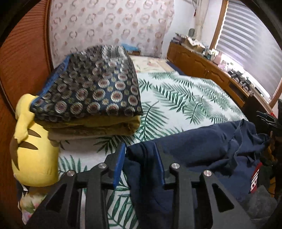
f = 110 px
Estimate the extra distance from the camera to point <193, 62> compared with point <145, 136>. roughly 1.287 m
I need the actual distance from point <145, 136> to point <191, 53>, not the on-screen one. roughly 1.900 m
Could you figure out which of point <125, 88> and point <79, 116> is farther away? point <125, 88>
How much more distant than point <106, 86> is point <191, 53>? roughly 1.331 m
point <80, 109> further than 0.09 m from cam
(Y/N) Y
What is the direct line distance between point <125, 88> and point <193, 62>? roughly 1.832 m
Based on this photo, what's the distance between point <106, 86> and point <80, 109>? roughly 0.046 m
